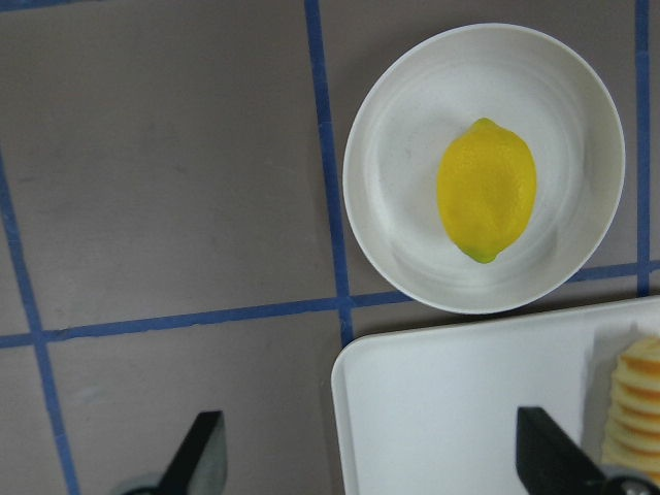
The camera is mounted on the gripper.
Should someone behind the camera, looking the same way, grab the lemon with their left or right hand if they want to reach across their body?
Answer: Left.
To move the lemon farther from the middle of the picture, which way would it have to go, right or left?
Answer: Right.
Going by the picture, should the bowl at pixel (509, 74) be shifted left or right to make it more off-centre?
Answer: Right.
